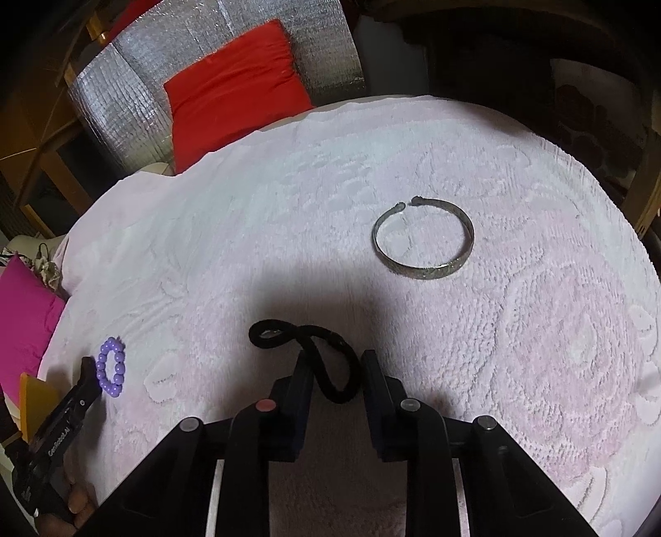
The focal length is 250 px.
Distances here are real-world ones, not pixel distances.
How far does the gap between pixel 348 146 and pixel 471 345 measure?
0.227 metres

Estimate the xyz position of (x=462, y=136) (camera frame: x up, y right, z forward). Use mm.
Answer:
(163, 134, 207)

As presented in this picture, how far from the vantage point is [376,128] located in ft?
0.824

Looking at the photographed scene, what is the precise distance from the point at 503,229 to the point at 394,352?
107 millimetres

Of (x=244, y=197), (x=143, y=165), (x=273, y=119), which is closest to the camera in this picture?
(x=244, y=197)

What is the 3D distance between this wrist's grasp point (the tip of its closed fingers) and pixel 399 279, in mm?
56

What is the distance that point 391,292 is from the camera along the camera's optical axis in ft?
0.445

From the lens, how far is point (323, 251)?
163 mm

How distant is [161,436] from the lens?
0.385 feet

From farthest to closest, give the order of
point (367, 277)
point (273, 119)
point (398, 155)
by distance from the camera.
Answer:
point (273, 119) → point (398, 155) → point (367, 277)

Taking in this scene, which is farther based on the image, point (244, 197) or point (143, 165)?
point (143, 165)

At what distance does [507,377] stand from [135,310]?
11.56 inches

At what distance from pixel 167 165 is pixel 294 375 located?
0.729 meters

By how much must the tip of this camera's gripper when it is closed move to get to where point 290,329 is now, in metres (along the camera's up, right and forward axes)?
(0.015, -0.025, 0.009)

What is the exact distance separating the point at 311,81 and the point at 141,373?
85.9 centimetres

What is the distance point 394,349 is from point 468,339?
38 millimetres

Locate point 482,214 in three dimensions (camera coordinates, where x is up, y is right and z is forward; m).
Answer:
(0.052, 0.100, 0.146)

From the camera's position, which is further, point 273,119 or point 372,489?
point 273,119

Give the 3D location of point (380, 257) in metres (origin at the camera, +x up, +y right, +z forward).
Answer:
(0.020, 0.027, 0.149)

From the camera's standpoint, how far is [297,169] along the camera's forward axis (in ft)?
0.772

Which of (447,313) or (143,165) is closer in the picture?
(447,313)

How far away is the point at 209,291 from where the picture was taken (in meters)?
0.173

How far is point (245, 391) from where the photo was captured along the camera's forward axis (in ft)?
0.411

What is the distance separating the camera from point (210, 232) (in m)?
0.218

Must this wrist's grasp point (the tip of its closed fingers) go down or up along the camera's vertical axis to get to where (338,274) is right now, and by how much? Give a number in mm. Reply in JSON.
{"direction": "up", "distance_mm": 46}

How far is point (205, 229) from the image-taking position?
0.732 ft

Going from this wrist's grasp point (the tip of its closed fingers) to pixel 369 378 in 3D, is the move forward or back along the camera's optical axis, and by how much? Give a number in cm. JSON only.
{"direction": "back", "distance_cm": 3.5}
